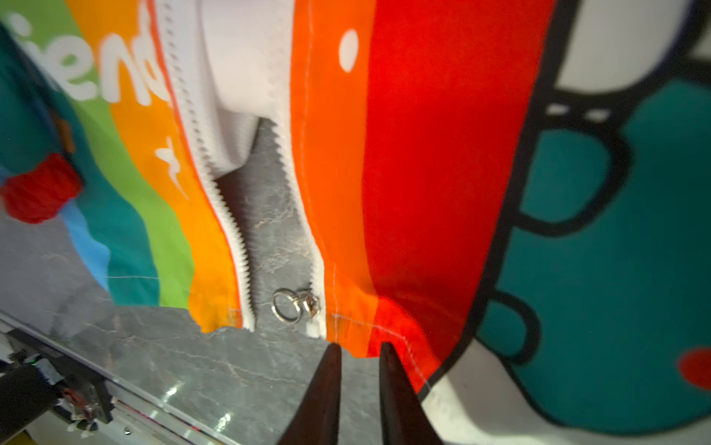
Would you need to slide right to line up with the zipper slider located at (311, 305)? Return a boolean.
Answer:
false
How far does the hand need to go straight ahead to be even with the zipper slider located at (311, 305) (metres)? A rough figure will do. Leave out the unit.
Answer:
0.04
